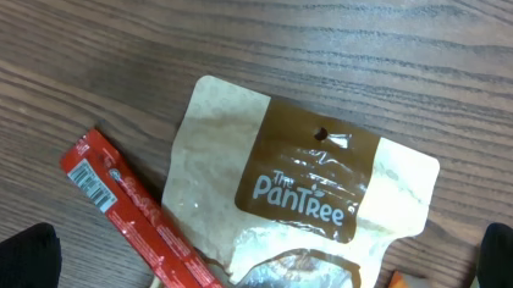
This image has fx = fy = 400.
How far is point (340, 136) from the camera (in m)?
0.228
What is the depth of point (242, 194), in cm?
21.9
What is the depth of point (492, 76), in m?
0.235
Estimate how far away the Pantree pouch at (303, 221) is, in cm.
23.8
